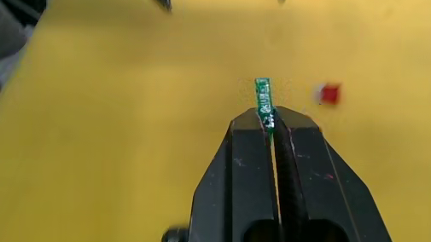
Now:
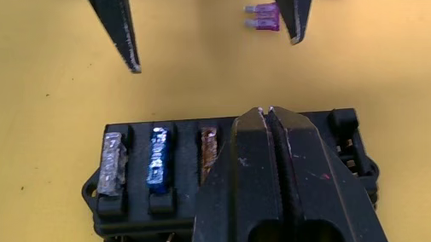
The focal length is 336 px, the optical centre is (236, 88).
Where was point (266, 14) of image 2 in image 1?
hidden
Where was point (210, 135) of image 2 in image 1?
hidden
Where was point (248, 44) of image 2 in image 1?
hidden
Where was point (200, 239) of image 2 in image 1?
on the gripper
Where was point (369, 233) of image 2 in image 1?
on the gripper
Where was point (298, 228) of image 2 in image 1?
on the gripper
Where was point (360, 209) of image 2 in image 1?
on the gripper
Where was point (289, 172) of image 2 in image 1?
on the gripper
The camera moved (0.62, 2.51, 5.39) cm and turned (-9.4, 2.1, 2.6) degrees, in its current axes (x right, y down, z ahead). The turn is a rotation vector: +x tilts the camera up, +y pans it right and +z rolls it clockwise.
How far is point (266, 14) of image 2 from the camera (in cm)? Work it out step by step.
In image 1: hidden, so can't triangulate
Depth by eye ≈ 18.1 cm
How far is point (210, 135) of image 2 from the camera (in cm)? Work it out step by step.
In image 1: hidden, so can't triangulate
Depth by eye ≈ 12.1 cm
